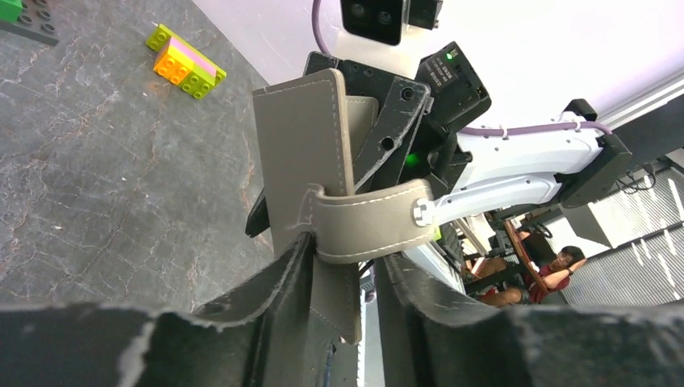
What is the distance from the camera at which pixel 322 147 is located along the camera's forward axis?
0.14m

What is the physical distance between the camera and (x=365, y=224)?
0.392ft

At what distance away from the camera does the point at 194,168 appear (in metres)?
0.39

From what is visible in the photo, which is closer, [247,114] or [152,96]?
[152,96]

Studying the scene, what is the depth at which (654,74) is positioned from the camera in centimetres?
66.6

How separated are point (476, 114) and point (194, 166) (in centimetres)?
29.9

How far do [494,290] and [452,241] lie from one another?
2947 millimetres

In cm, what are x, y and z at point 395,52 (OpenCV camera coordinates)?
(3.1, -9.3, 22.7)

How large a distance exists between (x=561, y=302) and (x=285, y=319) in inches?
164.94

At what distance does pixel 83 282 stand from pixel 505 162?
399mm

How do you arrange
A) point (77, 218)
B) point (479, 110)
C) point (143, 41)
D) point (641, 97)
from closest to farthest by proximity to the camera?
point (77, 218)
point (479, 110)
point (143, 41)
point (641, 97)

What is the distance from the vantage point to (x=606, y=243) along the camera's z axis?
928mm

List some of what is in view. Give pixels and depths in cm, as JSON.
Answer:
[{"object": "card holder", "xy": [302, 154], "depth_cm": 14.5}]

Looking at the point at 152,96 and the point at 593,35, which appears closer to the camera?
the point at 152,96

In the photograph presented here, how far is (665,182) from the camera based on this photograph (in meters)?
4.14

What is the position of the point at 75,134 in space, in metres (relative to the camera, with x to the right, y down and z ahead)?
(-0.232, -0.051, 0.294)

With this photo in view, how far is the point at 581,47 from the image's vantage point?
63.1 centimetres

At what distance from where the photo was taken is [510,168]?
398 millimetres
